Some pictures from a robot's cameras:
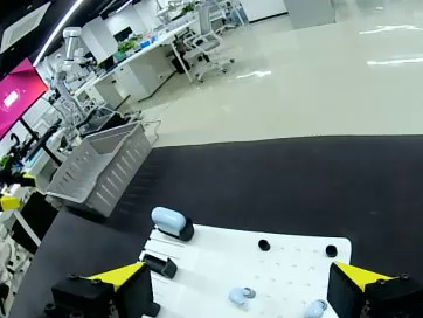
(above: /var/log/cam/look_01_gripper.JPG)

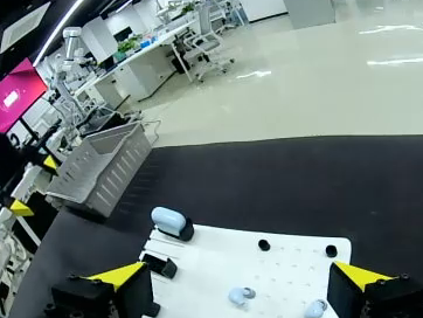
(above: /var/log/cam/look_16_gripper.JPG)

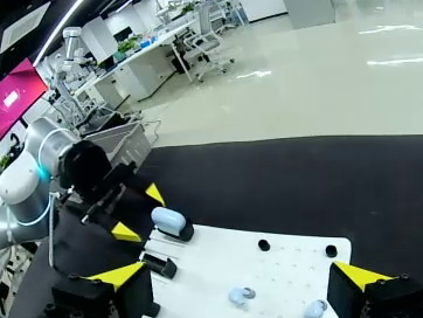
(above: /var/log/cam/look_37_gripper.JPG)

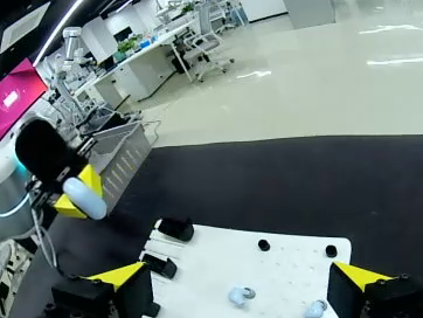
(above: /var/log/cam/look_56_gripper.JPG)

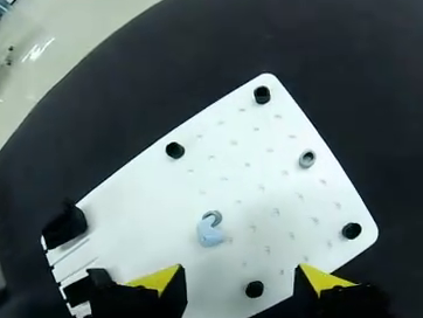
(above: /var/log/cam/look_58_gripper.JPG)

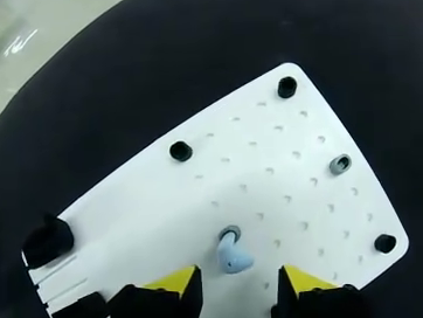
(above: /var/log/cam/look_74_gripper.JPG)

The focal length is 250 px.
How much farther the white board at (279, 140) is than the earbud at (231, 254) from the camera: 3.2cm.
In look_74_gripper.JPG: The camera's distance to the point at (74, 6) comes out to 24.5cm.
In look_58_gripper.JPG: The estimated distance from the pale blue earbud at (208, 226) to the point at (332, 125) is 12.0cm.
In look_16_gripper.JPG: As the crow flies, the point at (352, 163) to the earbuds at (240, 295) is 22.9cm.
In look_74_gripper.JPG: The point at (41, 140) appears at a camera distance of 20.5cm.
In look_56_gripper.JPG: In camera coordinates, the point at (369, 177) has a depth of 27.2cm.
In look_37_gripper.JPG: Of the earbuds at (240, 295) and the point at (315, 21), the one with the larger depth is the point at (315, 21).
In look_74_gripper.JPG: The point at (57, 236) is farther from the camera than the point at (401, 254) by 2.5cm.
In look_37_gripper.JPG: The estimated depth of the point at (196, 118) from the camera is 254.3cm.
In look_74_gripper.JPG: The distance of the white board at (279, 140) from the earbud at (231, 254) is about 7.7cm.
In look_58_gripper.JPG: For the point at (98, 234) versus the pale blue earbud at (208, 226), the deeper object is the point at (98, 234).
